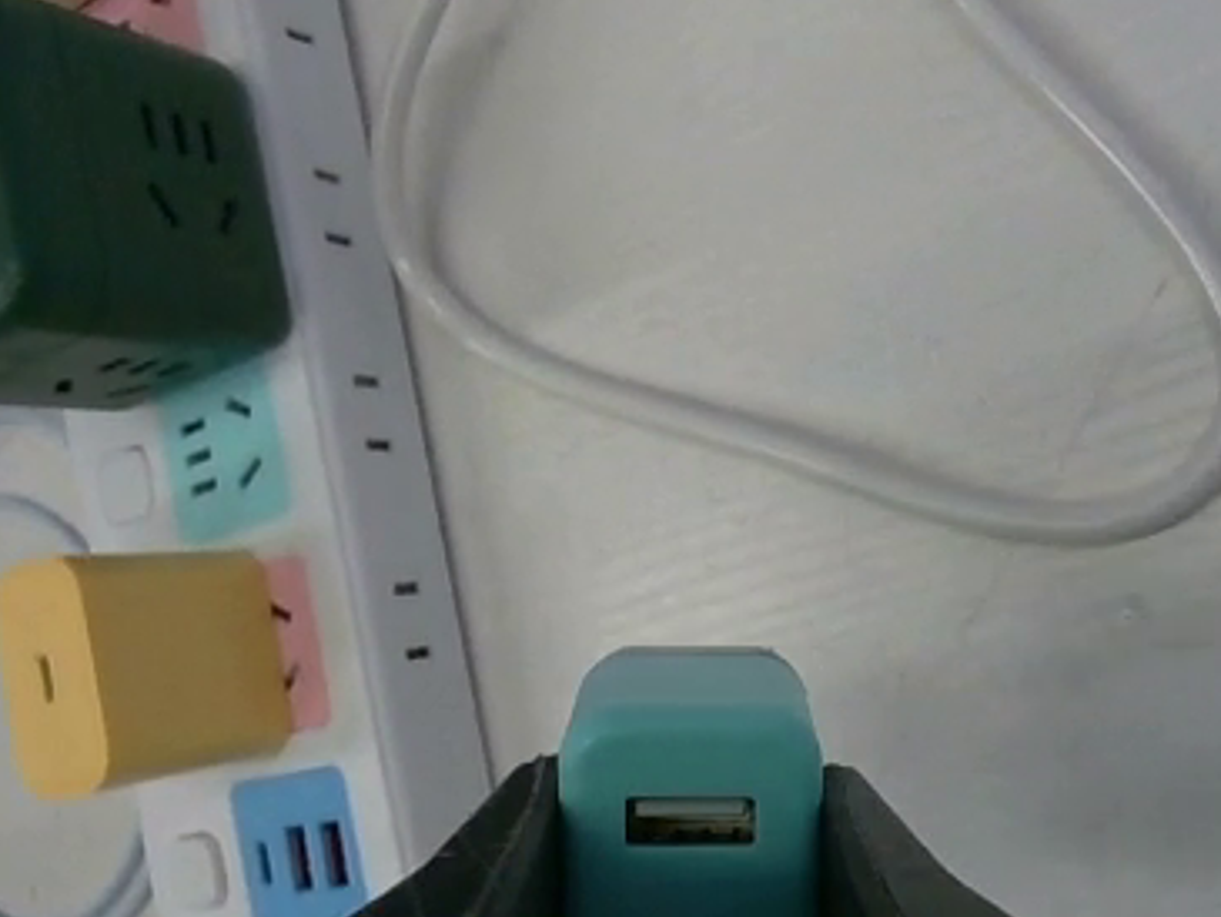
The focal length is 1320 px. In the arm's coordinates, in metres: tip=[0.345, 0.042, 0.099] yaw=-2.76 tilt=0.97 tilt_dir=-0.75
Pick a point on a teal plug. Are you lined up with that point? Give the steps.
Teal plug: pixel (690, 754)
Where the gripper would land if it went straight down: (962, 733)
Gap right in the picture ≈ 0.013 m, after correcting for the viewing angle (in raw pixels, the point is left of the landing spot)
Gap up in the picture ≈ 0.008 m
Picture right, in the arm's axes = (cos(yaw), sin(yaw)) = (cos(-2.76), sin(-2.76)) = (-0.928, -0.372)
Picture up, in the arm's axes = (-sin(yaw), cos(yaw)) = (0.372, -0.928)
Move = gap right × picture right + gap up × picture up = 0.013 × (-0.928, -0.372) + 0.008 × (0.372, -0.928) = (-0.009, -0.012) m
Target = tip + move = (0.345, 0.042) + (-0.009, -0.012) = (0.336, 0.030) m
Length of the move = √((-0.009)² + (-0.012)²) = 0.015 m
Lined up (within 0.02 m)? 0.015 < 0.02, so yes
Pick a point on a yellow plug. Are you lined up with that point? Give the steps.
Yellow plug: pixel (138, 660)
Where the gripper would land if it went straight down: (962, 733)
Gap right in the picture ≈ -0.126 m
Gap up in the picture ≈ 0.012 m
Picture right, in the arm's axes = (cos(yaw), sin(yaw)) = (cos(-2.76), sin(-2.76)) = (-0.928, -0.372)
Picture up, in the arm's axes = (-sin(yaw), cos(yaw)) = (0.372, -0.928)
Move = gap right × picture right + gap up × picture up = -0.126 × (-0.928, -0.372) + 0.012 × (0.372, -0.928) = (0.121, 0.036) m
Target = tip + move = (0.345, 0.042) + (0.121, 0.036) = (0.466, 0.078) m
Length of the move = √(0.121² + 0.036²) = 0.126 m
Lined up (within 0.02 m)? 0.126 ≥ 0.02, so no
